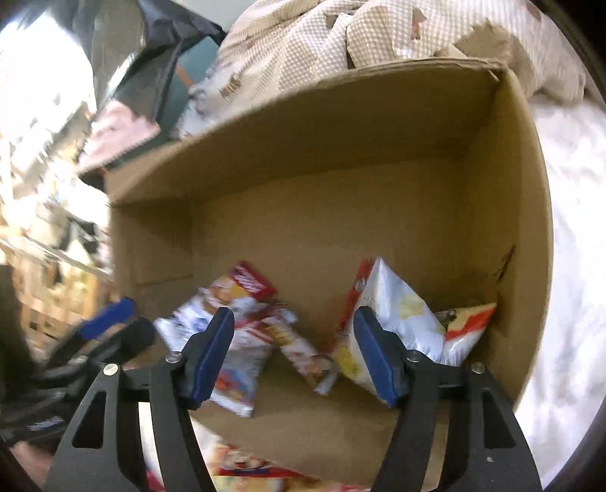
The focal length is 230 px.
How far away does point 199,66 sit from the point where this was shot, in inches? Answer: 25.3 inches
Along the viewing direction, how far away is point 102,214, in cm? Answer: 180.0 centimetres
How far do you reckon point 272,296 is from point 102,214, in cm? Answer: 257.4 centimetres
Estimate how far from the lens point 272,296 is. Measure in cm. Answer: 19.7 centimetres
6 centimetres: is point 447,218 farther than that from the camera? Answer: yep
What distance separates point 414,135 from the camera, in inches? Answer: 3.9 inches
